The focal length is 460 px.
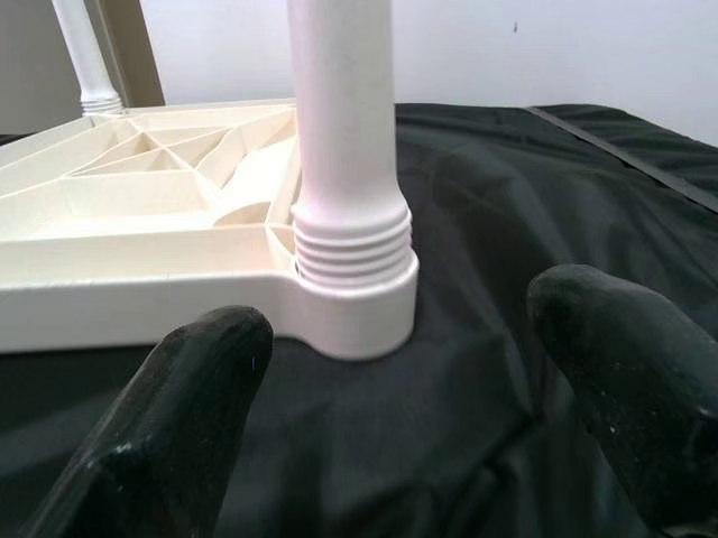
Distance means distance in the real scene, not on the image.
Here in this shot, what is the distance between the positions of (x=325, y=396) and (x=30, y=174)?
32.1 cm

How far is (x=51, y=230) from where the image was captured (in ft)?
0.940

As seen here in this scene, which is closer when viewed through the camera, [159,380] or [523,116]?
[159,380]

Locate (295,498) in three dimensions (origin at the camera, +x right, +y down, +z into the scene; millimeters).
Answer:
(-19, 69, 133)

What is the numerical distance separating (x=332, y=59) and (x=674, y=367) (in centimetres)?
11.5

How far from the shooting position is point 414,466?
14.0 centimetres

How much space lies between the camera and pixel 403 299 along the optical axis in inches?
6.77

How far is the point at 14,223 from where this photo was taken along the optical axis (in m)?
0.277

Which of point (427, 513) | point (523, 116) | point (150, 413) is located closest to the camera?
point (150, 413)

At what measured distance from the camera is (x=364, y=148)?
0.483 feet

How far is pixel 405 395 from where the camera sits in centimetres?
16.4

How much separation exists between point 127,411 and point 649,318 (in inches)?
3.10

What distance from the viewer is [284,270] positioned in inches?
7.24

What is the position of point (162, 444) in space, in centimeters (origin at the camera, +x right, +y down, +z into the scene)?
(-2.6, 2.4, 6.0)

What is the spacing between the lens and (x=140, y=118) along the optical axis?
500 millimetres

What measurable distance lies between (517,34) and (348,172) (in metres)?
0.512

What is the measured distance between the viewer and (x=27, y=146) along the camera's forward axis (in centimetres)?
39.1

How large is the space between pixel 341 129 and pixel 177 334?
0.289 feet

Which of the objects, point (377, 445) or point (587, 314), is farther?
point (377, 445)

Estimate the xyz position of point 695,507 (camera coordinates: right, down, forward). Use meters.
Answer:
(0.044, 0.032, 0.059)

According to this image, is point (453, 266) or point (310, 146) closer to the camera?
point (310, 146)

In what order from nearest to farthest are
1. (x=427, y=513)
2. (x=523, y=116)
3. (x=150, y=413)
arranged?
(x=150, y=413) < (x=427, y=513) < (x=523, y=116)

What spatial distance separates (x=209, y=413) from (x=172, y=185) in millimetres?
276
